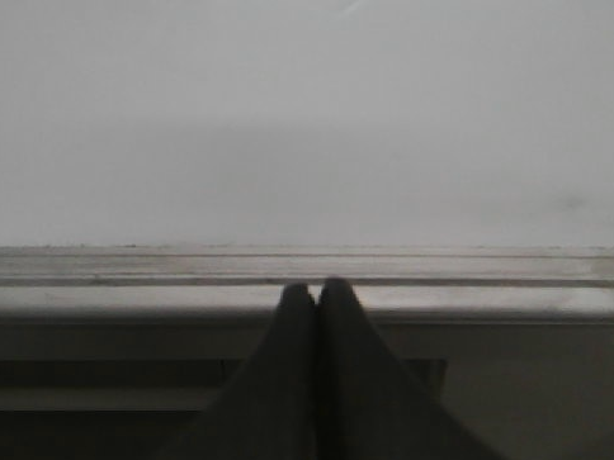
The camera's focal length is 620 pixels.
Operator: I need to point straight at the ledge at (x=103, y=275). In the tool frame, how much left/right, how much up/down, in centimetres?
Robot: 6.1 centimetres to the left; 2.0 centimetres down
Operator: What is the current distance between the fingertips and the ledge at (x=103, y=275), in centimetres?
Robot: 8.3 centimetres
